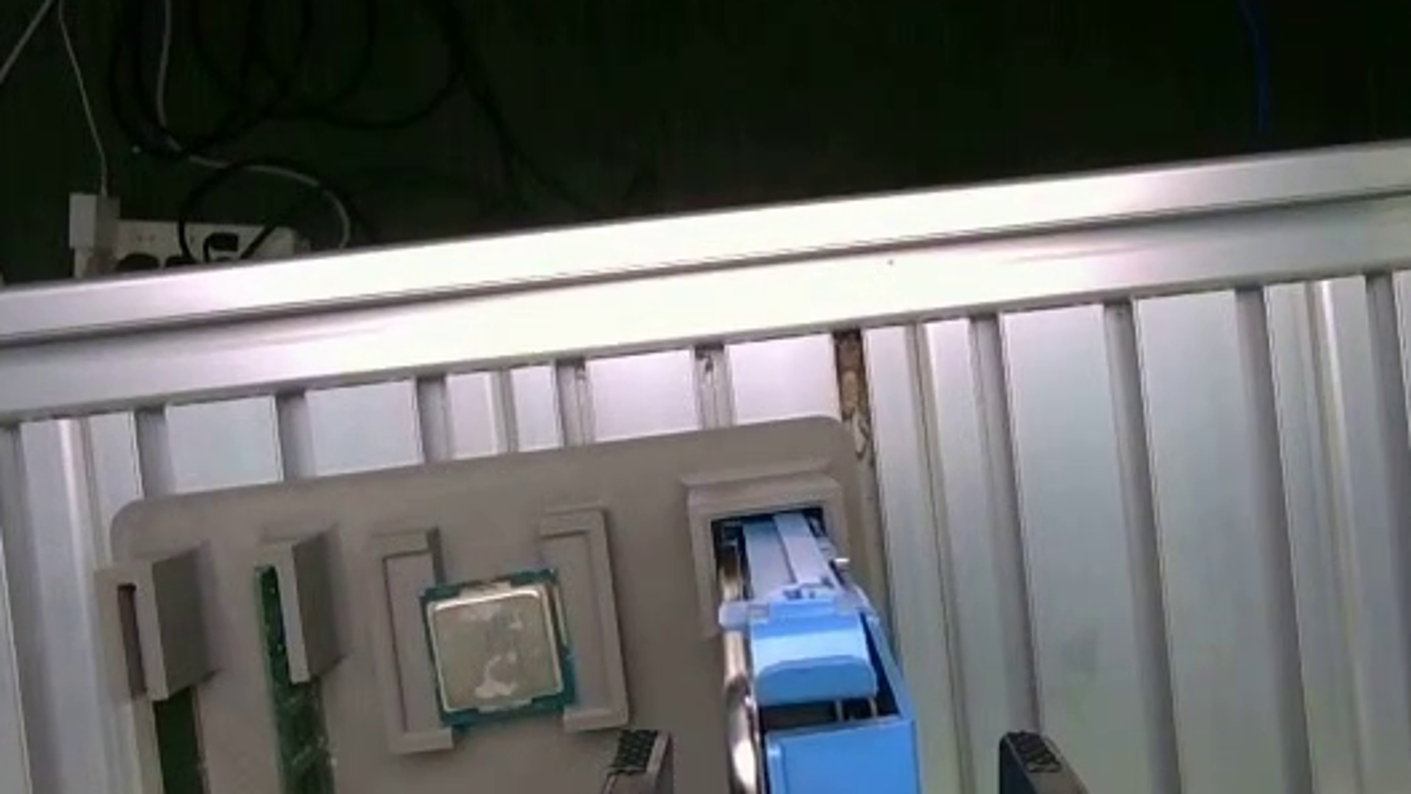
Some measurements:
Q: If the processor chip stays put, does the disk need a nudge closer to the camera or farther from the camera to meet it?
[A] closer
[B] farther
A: [B]
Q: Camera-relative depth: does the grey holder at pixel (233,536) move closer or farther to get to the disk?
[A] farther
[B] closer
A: [B]
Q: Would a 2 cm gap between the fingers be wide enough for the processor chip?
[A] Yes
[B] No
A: [B]
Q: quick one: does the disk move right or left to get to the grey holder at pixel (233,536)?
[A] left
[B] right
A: [A]
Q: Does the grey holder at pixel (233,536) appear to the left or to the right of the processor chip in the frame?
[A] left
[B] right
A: [A]
